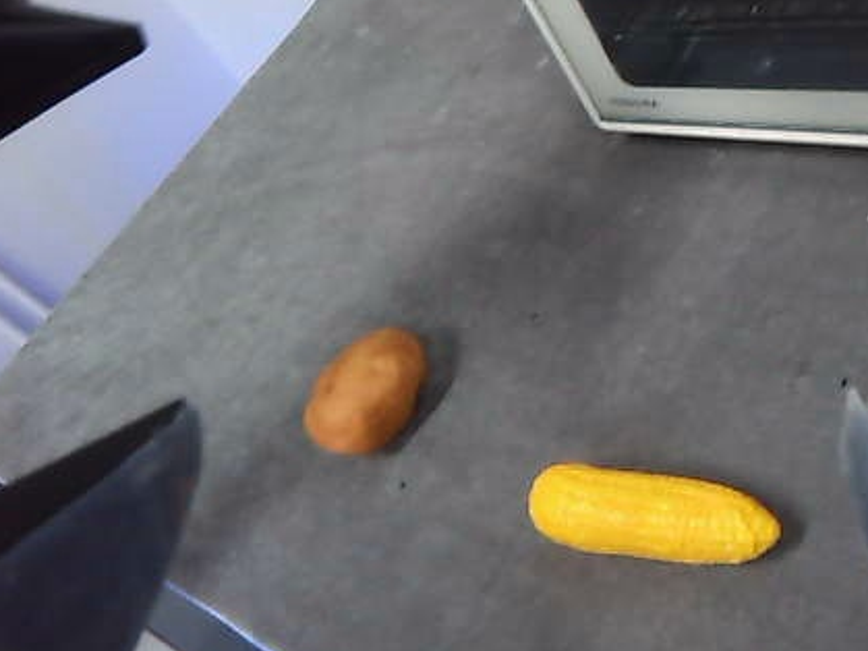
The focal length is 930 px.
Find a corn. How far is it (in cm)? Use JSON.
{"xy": [622, 513], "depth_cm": 47.2}
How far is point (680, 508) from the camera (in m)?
0.459
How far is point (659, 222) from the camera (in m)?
0.638
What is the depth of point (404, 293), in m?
0.709
